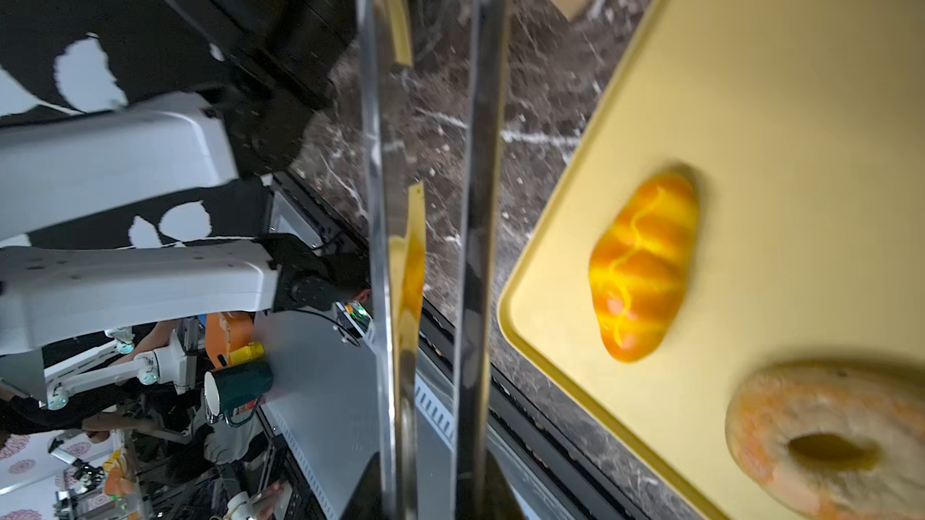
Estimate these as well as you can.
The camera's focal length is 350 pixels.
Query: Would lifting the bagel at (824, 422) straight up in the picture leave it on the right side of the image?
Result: Yes.
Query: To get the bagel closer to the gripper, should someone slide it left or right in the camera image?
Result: Left.
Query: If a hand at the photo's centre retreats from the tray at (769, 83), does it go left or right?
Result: Left.
